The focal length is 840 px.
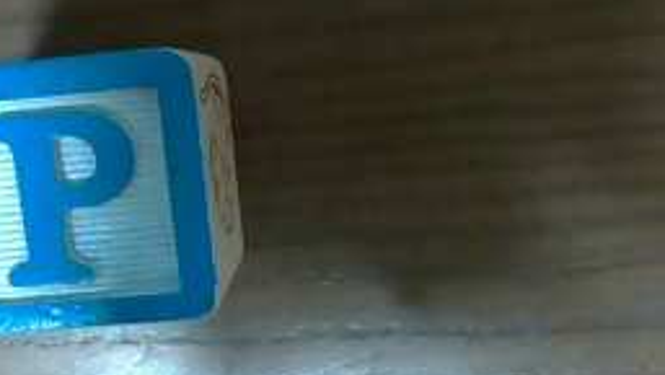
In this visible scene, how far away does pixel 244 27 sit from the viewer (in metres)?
0.119

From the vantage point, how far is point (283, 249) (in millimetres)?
123

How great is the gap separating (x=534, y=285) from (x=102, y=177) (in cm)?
6.5

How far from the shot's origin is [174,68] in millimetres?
89

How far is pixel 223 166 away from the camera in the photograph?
107mm

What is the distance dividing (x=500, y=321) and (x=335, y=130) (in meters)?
0.037

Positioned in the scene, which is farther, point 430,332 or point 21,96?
point 430,332

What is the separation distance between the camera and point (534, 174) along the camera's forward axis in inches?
4.78

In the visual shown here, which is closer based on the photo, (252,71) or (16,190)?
(16,190)

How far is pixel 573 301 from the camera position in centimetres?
12.4

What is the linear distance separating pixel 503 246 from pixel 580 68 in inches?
1.06

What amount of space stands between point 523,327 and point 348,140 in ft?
0.124

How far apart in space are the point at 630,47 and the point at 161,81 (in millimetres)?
66

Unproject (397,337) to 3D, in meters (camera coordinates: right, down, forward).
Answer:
(0.010, 0.022, 0.124)

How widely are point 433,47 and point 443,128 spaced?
11 mm

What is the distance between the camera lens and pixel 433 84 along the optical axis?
0.120 metres

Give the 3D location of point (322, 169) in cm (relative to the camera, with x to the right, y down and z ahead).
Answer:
(-0.2, -0.2, 12.1)

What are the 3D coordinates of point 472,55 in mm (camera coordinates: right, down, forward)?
(19, -18, 119)

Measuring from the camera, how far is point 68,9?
118 mm

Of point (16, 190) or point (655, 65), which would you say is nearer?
point (16, 190)

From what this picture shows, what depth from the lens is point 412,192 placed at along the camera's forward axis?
0.122 metres
